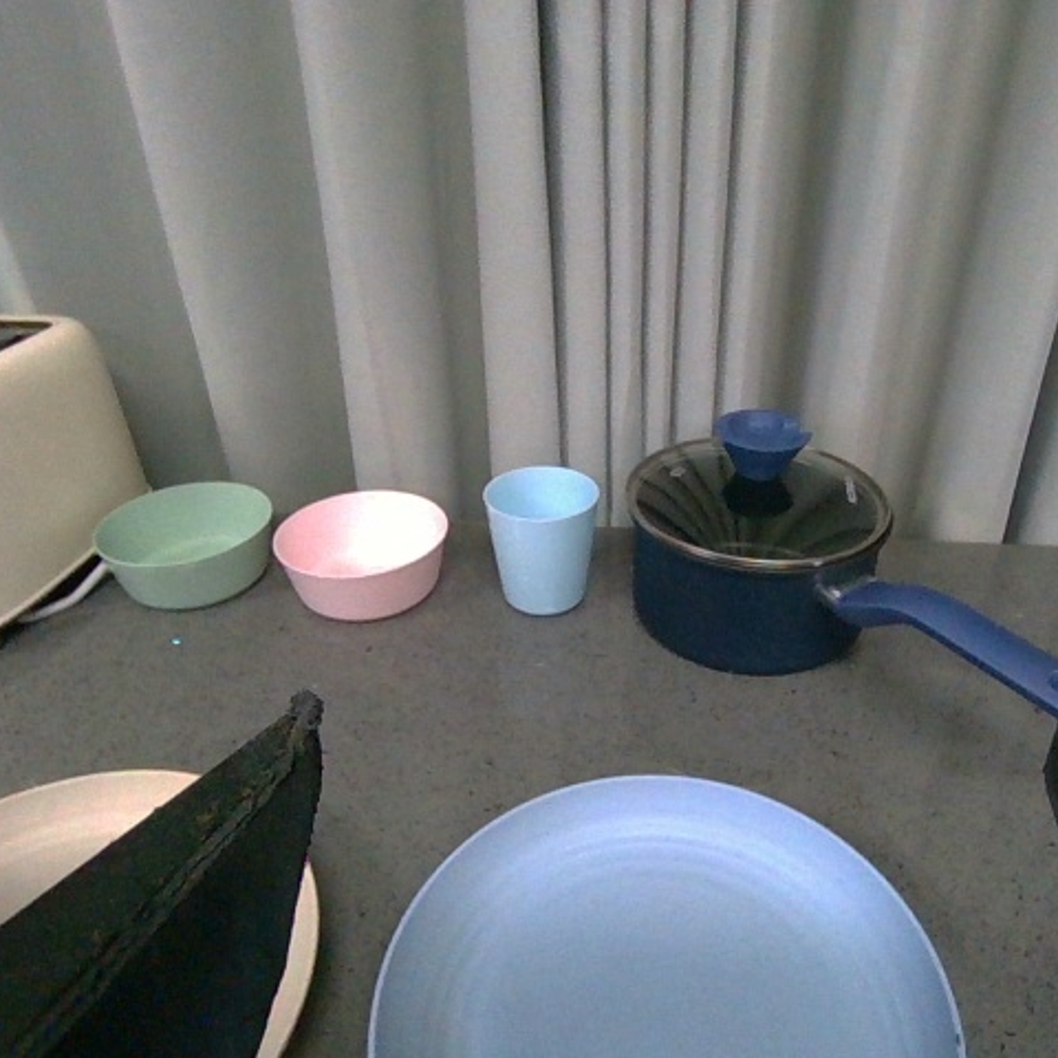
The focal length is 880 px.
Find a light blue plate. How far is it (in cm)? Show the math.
Location: (660, 929)
Edges: (402, 916), (915, 916)
Apparent size = 915 - 402 = 513 px
Real size: about 21.0 cm
Depth = focal length * real size / apparent size = 880 * 21.0 / 513 = 36.0 cm
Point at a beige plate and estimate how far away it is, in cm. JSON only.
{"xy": [31, 862], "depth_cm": 39.8}
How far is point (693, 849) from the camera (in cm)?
41.2
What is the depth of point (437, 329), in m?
0.638
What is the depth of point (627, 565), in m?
0.652
